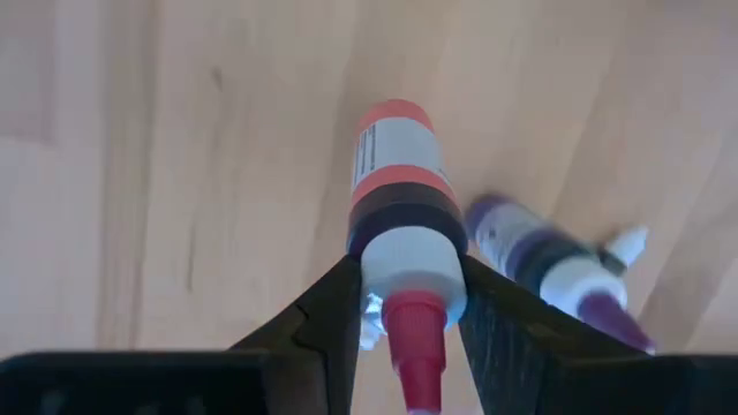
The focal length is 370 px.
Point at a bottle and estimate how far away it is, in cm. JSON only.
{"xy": [408, 241], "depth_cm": 9.0}
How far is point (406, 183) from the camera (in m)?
0.102
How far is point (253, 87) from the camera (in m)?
0.193
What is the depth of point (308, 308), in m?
0.069
